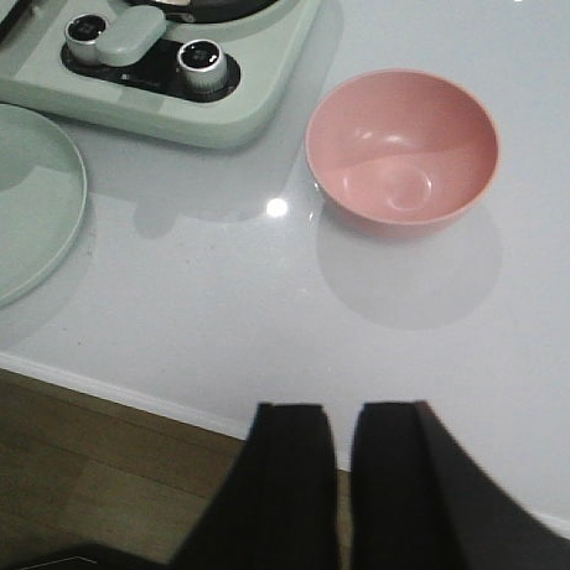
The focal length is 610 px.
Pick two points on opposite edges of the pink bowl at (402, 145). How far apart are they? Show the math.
Actual span ≈ 13.1 cm
Edge pixels: (307, 139), (498, 159)
Apparent span = √((498 - 307)² + (159 - 139)²) = 192 px
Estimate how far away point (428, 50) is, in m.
0.537
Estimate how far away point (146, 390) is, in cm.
40.0
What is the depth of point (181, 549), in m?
0.075
